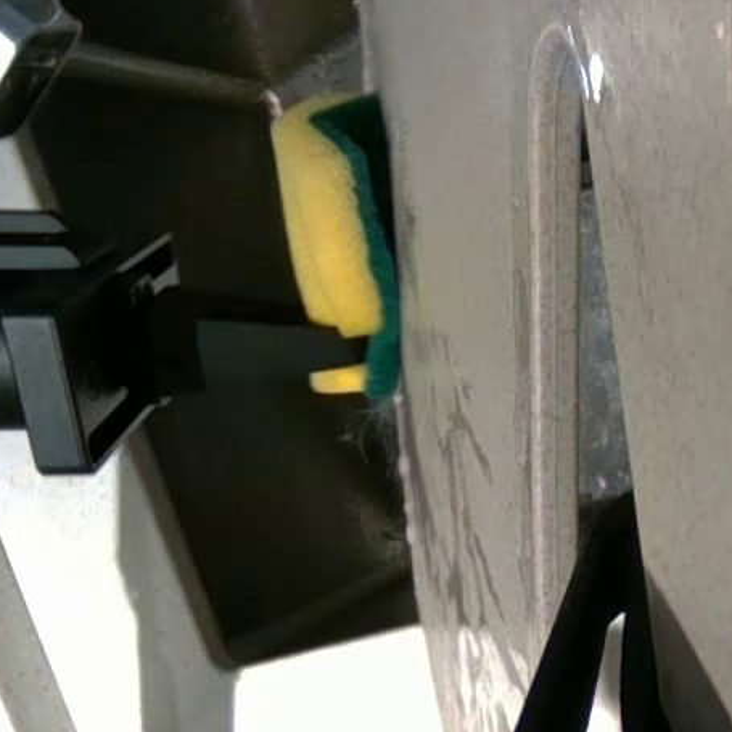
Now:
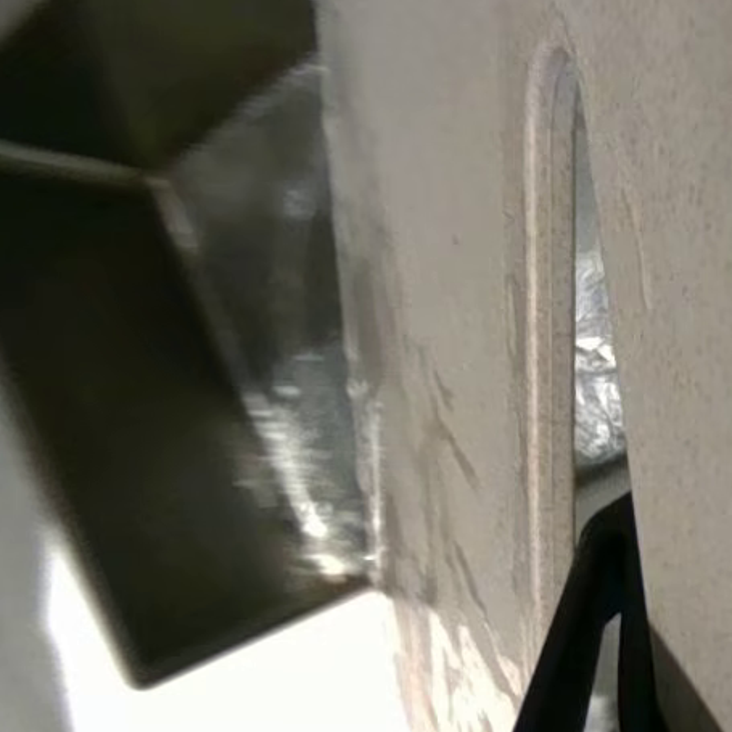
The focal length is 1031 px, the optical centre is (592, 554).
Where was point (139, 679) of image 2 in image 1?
[225, 663]
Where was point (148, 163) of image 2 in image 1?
[264, 75]
